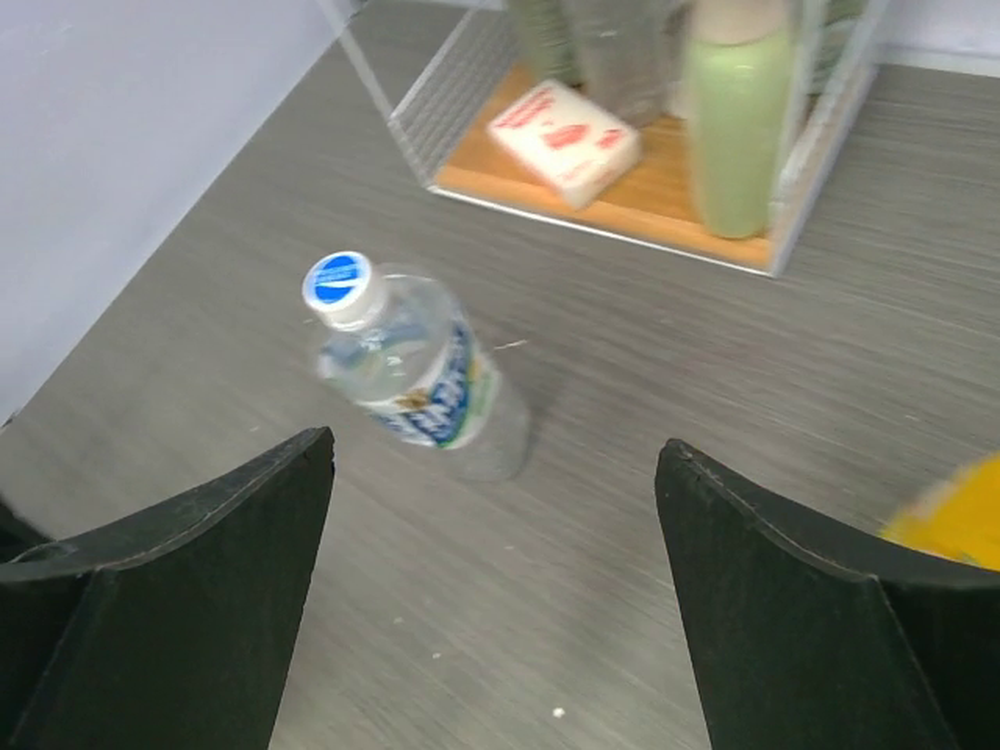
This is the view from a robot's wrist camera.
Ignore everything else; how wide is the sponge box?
2.8 in
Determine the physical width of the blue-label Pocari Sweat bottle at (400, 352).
2.6 in
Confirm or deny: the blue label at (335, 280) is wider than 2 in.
No
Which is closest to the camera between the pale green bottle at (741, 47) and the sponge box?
The pale green bottle
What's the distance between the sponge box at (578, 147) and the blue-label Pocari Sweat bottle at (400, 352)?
10.4 in
